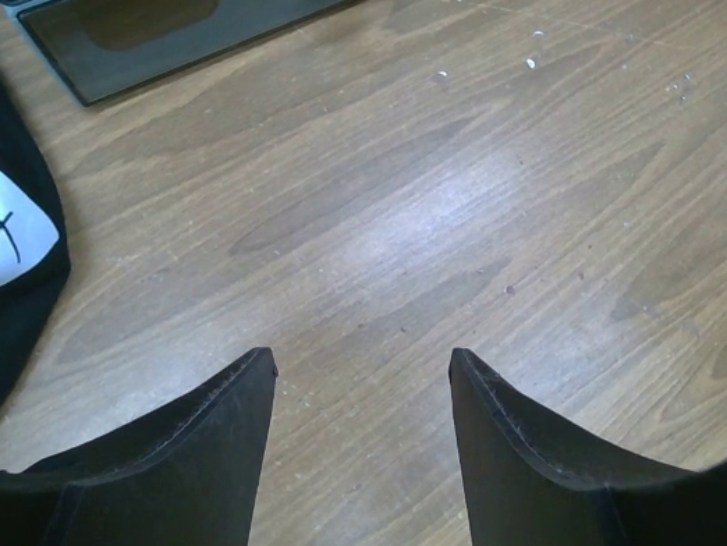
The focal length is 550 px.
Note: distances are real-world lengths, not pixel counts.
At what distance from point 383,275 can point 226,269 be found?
3.22 inches

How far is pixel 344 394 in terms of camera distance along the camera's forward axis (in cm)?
28.1

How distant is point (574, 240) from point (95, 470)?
0.297m

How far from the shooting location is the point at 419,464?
28.2 centimetres

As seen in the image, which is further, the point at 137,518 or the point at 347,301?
the point at 347,301

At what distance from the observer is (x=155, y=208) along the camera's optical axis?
0.279 meters

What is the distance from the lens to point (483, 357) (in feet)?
0.973

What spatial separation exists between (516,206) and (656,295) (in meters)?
0.103

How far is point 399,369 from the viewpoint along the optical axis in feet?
0.944

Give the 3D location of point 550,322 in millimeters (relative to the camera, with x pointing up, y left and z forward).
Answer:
(-28, -107, 307)

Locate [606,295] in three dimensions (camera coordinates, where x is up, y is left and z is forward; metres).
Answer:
(-0.014, -0.143, 0.316)

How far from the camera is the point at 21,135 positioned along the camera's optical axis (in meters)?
0.257

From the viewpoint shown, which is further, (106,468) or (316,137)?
(316,137)

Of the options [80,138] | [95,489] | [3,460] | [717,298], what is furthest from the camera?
[717,298]

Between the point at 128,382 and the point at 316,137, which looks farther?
the point at 316,137

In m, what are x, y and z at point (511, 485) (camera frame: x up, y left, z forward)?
(-0.030, -0.021, 0.076)

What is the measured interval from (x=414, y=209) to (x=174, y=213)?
126mm

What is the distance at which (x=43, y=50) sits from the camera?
0.222 m

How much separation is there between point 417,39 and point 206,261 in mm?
175

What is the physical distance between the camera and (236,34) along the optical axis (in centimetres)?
28.5

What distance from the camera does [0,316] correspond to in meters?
0.239

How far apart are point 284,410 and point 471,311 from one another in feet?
0.371

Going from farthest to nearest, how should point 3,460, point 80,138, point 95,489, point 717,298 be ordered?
point 717,298
point 80,138
point 3,460
point 95,489
